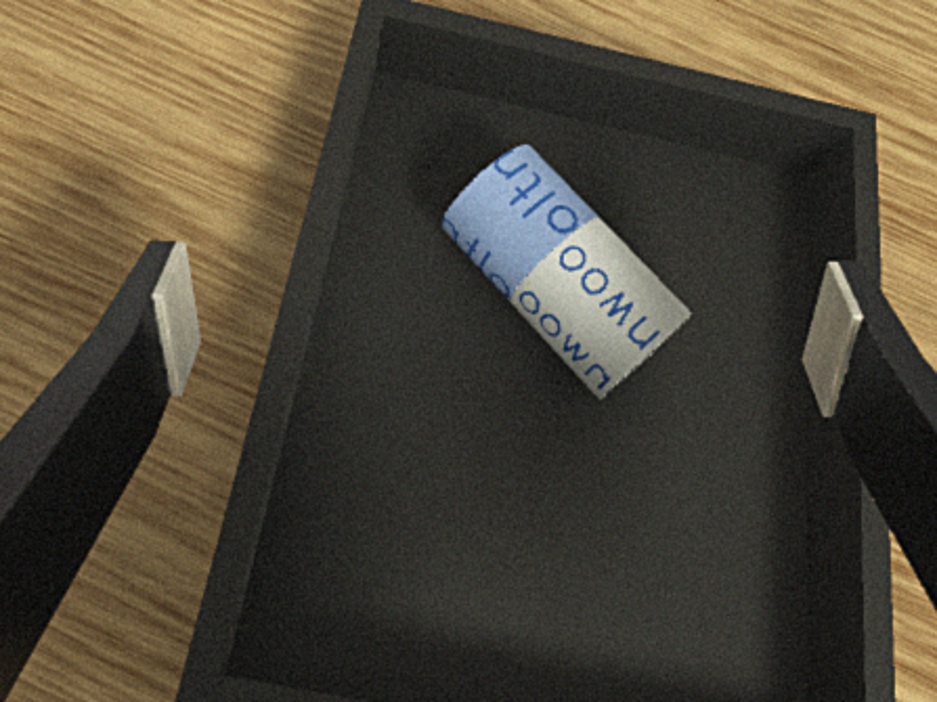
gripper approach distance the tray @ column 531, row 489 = 0.007 metres.
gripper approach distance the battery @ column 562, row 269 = 0.028 metres.
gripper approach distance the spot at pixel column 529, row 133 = 0.080 metres.
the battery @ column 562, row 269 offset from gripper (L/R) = Right: 0.012 metres.
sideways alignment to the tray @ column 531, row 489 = Right: 0.006 metres.
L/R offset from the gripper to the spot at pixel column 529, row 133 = Right: 0.007 metres.
